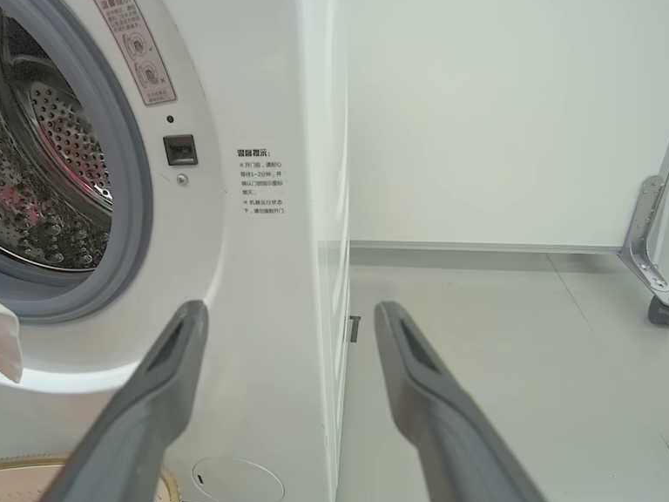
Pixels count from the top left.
Q: Along the viewing direction, how far away is the spot at (499, 146) in metres?
A: 0.862 metres
Q: The spot at (230, 240) closer than the spot at (6, 247)?
A: Yes
Q: Work out which of the spot at (496, 496) and the spot at (383, 68) is closer to the camera.
A: The spot at (496, 496)
Q: whats closer to the camera the spot at (190, 336) or the spot at (449, 87)
A: The spot at (190, 336)
Q: How far is the spot at (449, 87) away from the spot at (496, 496) in metres?
A: 0.836 metres
Q: What's the distance between the spot at (383, 68) and the spot at (230, 240) in metres?
A: 0.616 metres
